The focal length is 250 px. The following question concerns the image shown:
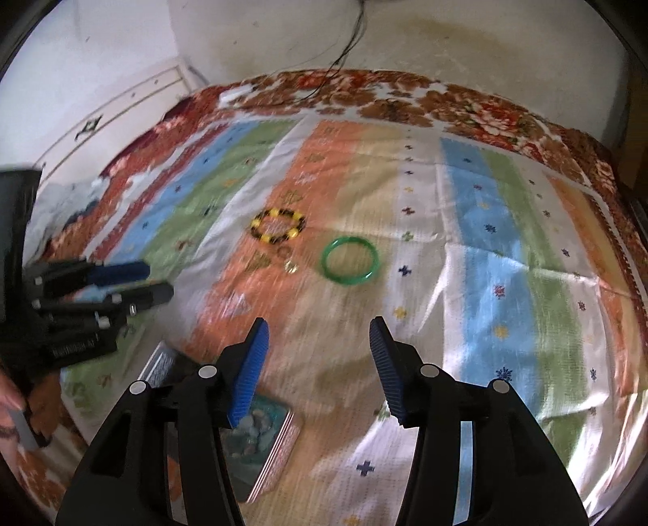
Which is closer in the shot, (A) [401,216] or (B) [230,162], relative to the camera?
(A) [401,216]

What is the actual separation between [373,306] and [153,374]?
0.244 metres

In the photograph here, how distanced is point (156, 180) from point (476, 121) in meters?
0.951

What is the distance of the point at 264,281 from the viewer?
12.06 inches

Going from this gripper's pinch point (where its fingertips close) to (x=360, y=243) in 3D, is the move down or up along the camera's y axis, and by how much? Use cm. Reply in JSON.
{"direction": "up", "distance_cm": 6.5}

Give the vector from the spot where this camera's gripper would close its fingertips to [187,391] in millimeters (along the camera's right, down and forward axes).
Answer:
(-45, 5, -65)

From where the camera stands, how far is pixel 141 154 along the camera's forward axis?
23.78 inches

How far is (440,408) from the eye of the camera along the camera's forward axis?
2.32 inches

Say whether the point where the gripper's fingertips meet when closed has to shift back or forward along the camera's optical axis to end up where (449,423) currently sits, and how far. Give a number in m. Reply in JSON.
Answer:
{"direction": "back", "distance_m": 0.077}

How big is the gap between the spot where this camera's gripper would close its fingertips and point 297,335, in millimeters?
139

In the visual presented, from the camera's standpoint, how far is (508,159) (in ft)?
1.583

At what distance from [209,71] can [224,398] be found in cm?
138.1

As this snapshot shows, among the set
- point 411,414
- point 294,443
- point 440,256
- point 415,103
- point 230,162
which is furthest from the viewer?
point 415,103

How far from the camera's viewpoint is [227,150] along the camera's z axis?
537 millimetres

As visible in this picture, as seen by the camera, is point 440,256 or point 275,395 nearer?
point 275,395

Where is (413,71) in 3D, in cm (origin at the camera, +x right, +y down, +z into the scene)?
(34.3, -73.5, 68.6)

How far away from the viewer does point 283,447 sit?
0.150 meters

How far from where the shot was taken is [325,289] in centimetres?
29.5

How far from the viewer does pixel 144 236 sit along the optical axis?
14.74 inches

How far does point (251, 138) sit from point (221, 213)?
29.3 cm

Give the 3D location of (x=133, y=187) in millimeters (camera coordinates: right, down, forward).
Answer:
(-509, -210, 501)

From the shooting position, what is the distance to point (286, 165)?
467mm

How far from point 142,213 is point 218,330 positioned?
356 mm

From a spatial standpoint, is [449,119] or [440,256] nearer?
[440,256]

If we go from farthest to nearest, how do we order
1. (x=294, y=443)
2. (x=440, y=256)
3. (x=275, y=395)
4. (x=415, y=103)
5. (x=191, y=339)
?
(x=415, y=103)
(x=440, y=256)
(x=191, y=339)
(x=275, y=395)
(x=294, y=443)

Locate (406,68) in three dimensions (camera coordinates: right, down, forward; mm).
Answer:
(318, -747, 683)

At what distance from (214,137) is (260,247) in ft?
1.595
